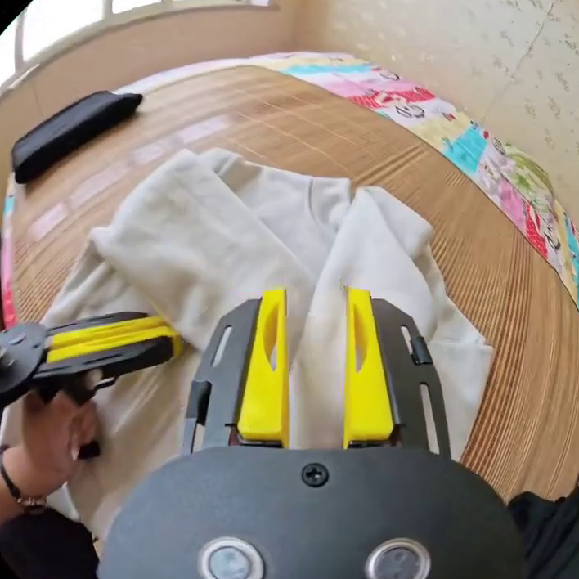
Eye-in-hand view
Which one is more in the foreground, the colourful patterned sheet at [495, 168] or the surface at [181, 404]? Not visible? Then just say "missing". The surface at [181, 404]
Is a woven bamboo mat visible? Yes
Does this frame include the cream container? No
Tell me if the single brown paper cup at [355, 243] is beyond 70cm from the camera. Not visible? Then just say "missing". missing
